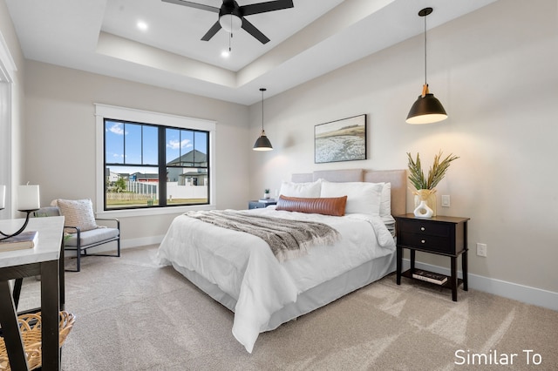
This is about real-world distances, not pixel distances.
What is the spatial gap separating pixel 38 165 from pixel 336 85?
4.40 metres

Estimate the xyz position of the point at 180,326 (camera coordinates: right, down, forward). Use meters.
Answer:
(-0.77, 1.10, 2.15)

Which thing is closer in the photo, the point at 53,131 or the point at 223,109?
the point at 53,131

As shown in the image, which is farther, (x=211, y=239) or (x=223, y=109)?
(x=223, y=109)

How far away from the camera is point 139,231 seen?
15.3 ft

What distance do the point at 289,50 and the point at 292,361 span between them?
364 cm

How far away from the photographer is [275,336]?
1998mm

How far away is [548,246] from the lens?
7.93ft

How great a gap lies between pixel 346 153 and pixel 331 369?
294cm

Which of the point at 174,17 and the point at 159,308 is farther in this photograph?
the point at 174,17

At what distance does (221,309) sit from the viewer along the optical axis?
241 cm

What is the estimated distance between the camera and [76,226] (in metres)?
3.54

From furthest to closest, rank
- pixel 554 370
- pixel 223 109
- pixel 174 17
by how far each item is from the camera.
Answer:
1. pixel 223 109
2. pixel 174 17
3. pixel 554 370

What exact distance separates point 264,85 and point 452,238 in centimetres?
368

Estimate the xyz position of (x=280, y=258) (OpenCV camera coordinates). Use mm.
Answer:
(10, 558, 2100)

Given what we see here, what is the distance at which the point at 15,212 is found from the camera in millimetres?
3109

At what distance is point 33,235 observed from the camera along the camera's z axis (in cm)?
113

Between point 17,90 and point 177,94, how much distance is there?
2.28 metres

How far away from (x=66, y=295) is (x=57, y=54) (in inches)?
121

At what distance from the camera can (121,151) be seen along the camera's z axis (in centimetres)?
466

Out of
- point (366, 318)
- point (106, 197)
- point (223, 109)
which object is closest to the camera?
point (366, 318)

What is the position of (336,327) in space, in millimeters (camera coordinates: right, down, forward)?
(447, 1093, 2113)

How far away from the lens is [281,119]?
5.21m
